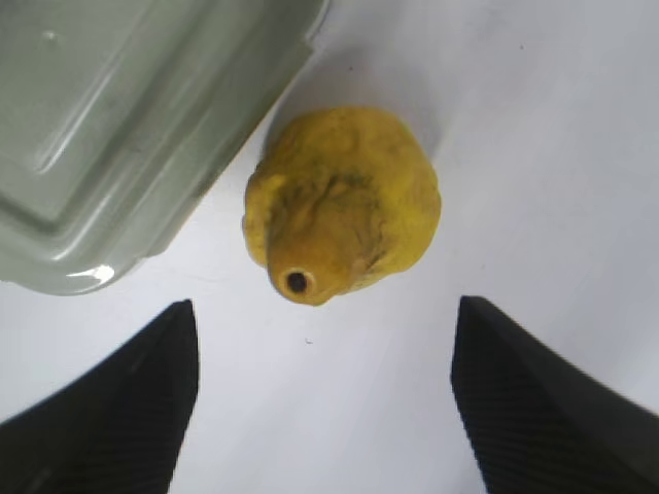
Tell me the distance between the camera and pixel (94, 95). Round it.

~14 cm

Estimate the camera's range to the pear at (346, 206). Round it.

~15 cm

Pixel (480, 293) closer than 20 cm to the lens? True or false?

false

